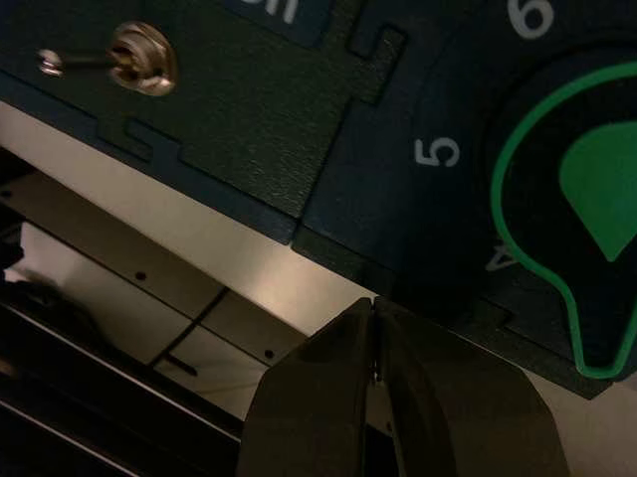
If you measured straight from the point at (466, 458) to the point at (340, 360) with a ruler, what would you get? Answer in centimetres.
about 3.2 cm
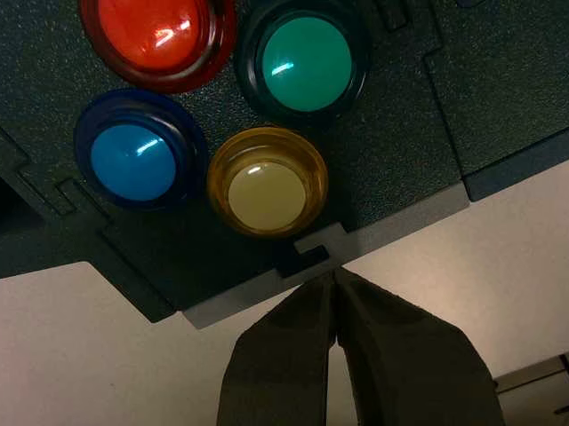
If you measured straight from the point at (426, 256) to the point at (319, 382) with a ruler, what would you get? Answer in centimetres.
about 17.9 cm
